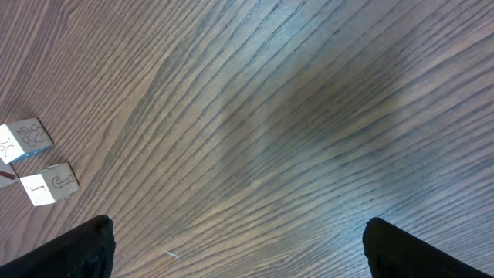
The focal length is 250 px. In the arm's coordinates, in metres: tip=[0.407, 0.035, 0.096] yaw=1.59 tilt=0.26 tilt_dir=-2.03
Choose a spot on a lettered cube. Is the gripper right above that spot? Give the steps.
Lettered cube: at (50, 184)
Where the gripper would land: (276, 143)
Offset right in the image ≈ -0.207 m
Offset up in the image ≈ -0.052 m
Image right, in the arm's axes = (cos(yaw), sin(yaw)) = (cos(1.59), sin(1.59)) = (-0.019, 1.000)
Image up, in the arm's axes = (-sin(yaw), cos(yaw)) = (-1.000, -0.019)
Move = offset right * image right + offset up * image up = -0.207 * (-0.019, 1.000) + (-0.052) * (-1.000, -0.019) = (0.056, -0.206) m
Goal = tip + move = (0.407, 0.035) + (0.056, -0.206) = (0.463, -0.171) m
Length of the move = sqrt(0.056^2 + (-0.206)^2) = 0.213 m
Lined up (within 0.02 m)? 0.213 >= 0.02, so no
